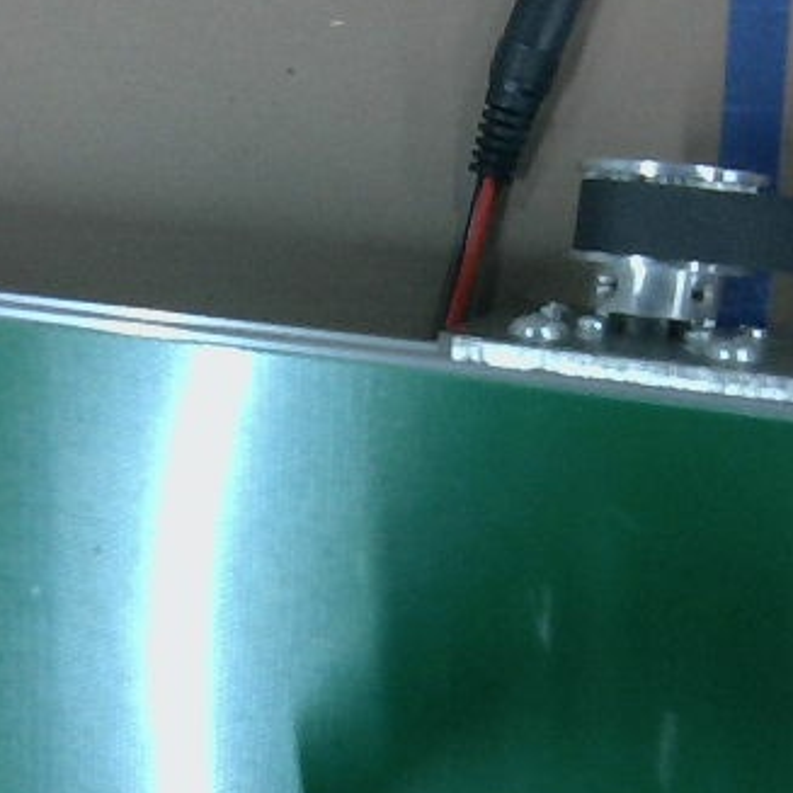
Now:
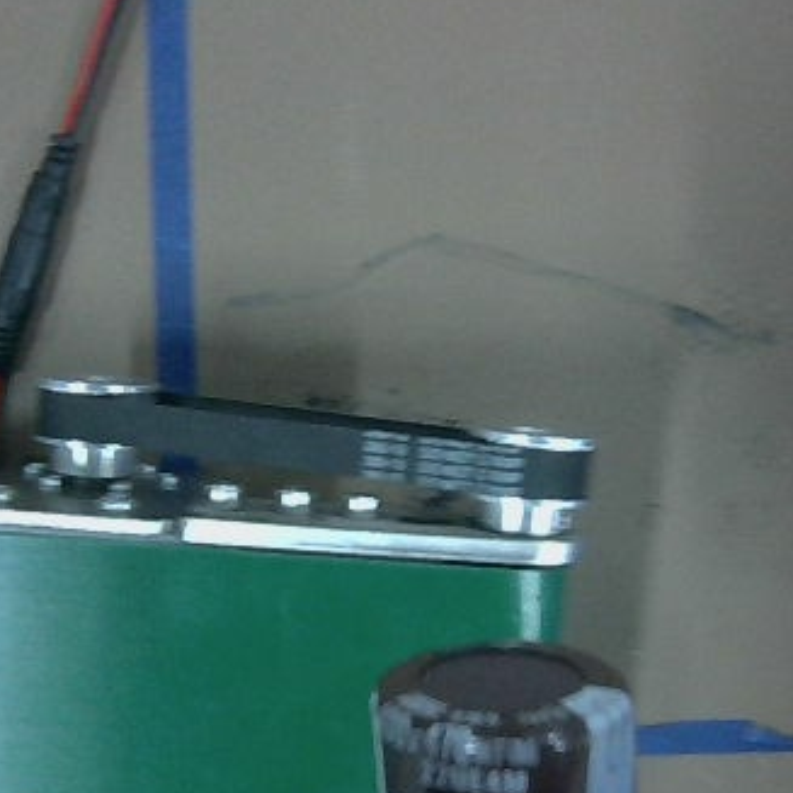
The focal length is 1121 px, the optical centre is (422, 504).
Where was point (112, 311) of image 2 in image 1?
[659, 89]
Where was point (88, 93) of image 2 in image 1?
out of view
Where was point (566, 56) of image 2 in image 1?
out of view
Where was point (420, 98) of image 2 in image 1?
out of view
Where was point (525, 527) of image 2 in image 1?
out of view
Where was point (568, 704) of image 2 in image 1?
out of view
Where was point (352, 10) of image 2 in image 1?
out of view
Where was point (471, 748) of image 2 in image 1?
out of view
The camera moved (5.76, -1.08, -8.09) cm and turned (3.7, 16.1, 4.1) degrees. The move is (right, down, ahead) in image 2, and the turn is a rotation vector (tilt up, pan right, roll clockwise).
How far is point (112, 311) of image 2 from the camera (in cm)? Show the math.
Same point in image 1: (659, 89)
Lens distortion: small
With the camera's turn undone = (659, 89) rotated by (-3.7, -16.1, -4.1) degrees = (312, 171)
Parallax in x = 312 - 112 = 200 px
Pixels from centre = 312 - 422 = -110 px
Depth = (focal length × move right - pixels from centre × move ahead) / parallax = (1121 × 5.76 - (-110) × (-8.09)) / 200 = (6456.96 - 889.9) / 200 = 5567.06 / 200 = 27.8 cm
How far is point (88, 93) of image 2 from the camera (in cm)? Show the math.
Same point in image 1: out of view, so can't triangulate
Depth ≈ 26.7 cm
